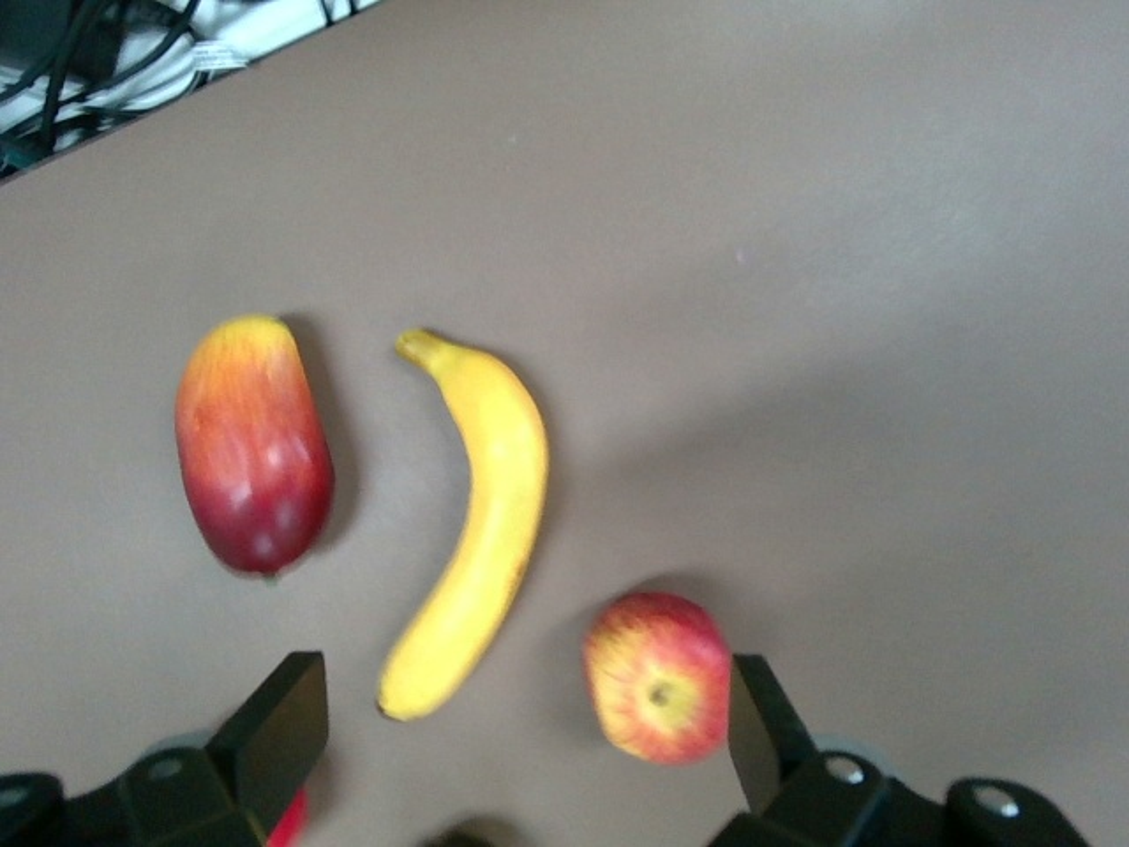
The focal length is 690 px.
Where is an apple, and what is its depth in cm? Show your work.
Position in the image: (658, 676)
Edge pixels: (654, 761), (660, 593)
Apparent size = sqrt((660 - 654)^2 + (761 - 593)^2) = 168 px
True size ≈ 7.2 cm
Distance = focal length * true size / apparent size = 690 * 7.2 / 168 = 29.6 cm
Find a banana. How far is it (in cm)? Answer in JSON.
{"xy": [477, 532], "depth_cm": 31.8}
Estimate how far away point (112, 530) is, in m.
0.35
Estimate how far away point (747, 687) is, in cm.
13.4
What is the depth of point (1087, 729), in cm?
35.3
